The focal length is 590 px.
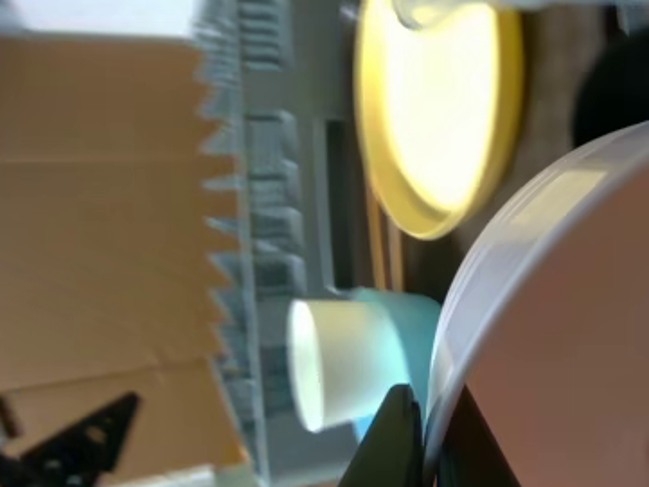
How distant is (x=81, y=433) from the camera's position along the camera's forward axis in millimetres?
526

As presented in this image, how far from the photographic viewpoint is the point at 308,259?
49.3 cm

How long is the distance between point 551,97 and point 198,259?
931mm

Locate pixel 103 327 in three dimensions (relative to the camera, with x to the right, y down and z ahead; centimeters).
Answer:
(-37.6, 14.5, 108.9)

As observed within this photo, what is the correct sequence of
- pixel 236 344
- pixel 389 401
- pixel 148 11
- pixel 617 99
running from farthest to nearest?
pixel 148 11 > pixel 236 344 > pixel 617 99 > pixel 389 401

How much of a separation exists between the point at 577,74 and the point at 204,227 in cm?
94.1

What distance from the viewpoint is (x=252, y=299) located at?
488 millimetres

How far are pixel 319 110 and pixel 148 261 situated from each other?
2.279ft

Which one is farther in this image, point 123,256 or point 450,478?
point 123,256

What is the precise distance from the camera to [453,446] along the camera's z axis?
2.85 inches

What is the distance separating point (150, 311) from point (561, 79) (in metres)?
0.975

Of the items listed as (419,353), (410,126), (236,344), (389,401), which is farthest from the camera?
(236,344)

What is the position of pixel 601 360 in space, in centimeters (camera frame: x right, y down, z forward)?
(5.7, 2.4, 11.3)

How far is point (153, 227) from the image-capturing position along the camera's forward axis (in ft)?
3.597

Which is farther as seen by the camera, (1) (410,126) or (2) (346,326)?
(1) (410,126)

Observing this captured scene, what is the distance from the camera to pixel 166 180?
109.6 centimetres

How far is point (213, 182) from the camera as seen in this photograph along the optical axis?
43.70 inches

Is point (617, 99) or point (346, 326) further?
point (346, 326)

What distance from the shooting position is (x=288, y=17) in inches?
18.79

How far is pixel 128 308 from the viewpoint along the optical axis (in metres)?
1.095

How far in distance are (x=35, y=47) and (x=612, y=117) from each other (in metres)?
1.092

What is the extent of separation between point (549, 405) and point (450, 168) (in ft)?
0.774

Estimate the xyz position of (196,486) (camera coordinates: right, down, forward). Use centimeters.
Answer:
(-22.9, 44.8, 114.4)
